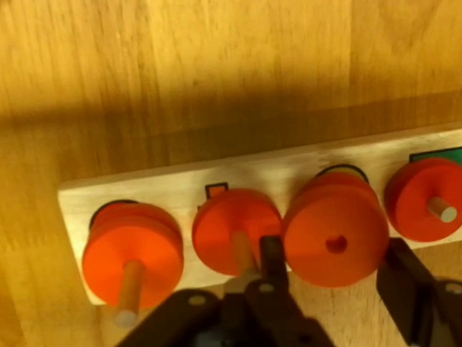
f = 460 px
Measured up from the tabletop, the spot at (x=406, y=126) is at 0 centimeters.
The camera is 18 centimeters above the tabletop.
